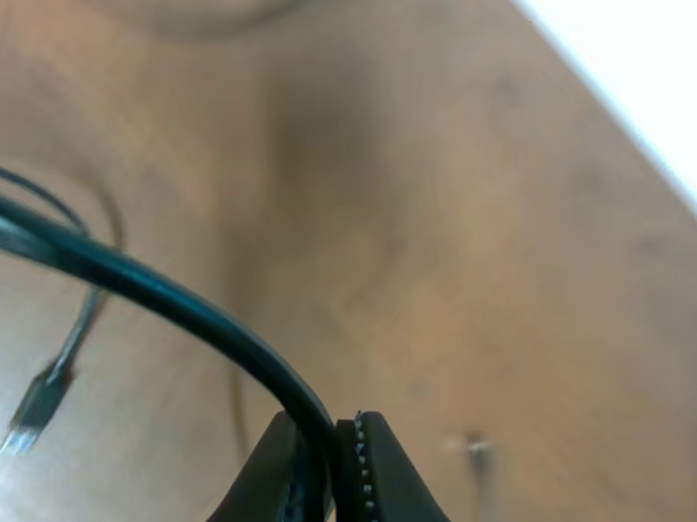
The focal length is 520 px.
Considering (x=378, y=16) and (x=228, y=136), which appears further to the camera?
(x=378, y=16)

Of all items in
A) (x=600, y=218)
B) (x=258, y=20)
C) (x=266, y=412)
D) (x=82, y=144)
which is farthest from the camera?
(x=600, y=218)

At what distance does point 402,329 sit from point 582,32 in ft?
1.032

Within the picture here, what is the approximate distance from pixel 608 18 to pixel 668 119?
0.114 m

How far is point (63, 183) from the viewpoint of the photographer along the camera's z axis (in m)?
0.272

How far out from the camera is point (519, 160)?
41.2cm

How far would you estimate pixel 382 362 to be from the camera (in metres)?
0.343

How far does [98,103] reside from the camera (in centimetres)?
28.4

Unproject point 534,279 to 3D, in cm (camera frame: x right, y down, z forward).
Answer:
(14.3, 1.4, 40.6)

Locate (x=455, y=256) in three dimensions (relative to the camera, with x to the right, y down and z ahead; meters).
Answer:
(0.077, -0.003, 0.377)

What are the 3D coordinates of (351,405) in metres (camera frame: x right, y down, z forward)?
(0.002, 0.092, 0.330)

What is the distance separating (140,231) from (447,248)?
207 mm

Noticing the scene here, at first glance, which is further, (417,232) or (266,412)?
(417,232)

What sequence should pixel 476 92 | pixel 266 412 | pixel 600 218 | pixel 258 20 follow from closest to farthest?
pixel 266 412 < pixel 258 20 < pixel 476 92 < pixel 600 218

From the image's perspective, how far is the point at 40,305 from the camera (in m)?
0.262

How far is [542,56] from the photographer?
43.4cm

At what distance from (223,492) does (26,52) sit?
0.869 feet

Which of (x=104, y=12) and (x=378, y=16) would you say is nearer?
(x=104, y=12)

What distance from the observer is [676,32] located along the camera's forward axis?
1.385ft

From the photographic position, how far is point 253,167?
1.046 ft

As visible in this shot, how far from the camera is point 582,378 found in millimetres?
417

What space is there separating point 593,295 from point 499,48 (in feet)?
0.700

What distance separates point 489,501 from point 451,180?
230 millimetres
